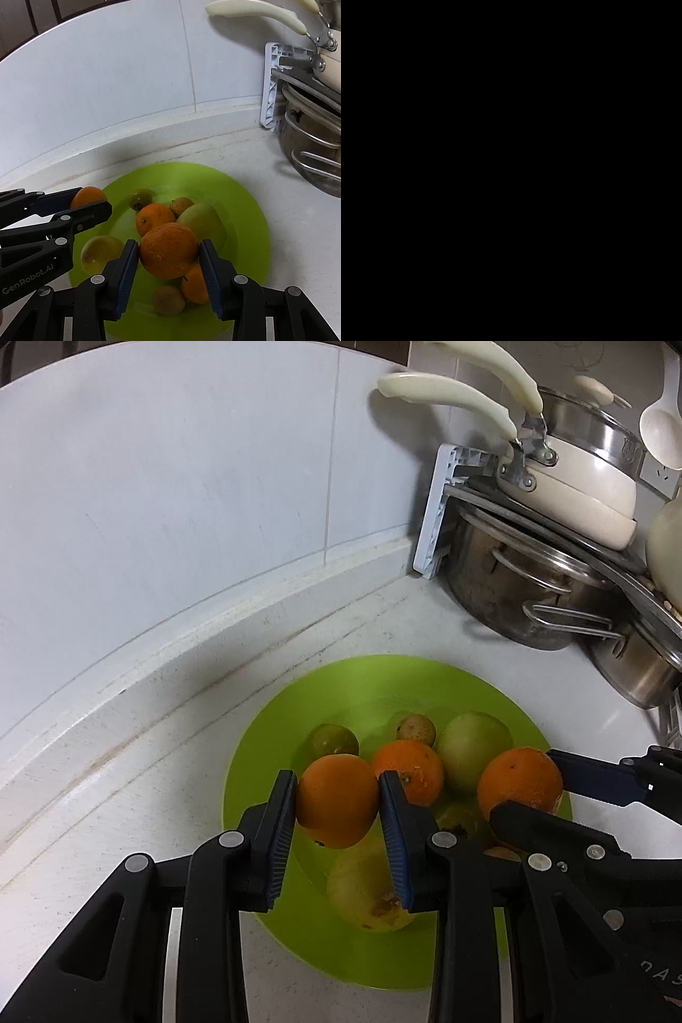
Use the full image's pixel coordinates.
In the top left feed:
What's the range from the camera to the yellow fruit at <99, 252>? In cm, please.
~14.7 cm
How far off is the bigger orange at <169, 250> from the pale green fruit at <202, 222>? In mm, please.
~55 mm
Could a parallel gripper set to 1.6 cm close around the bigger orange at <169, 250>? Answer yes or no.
no
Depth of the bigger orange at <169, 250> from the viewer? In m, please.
~0.107 m
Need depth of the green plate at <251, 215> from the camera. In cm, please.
~18.3 cm
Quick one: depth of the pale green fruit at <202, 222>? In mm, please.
~154 mm
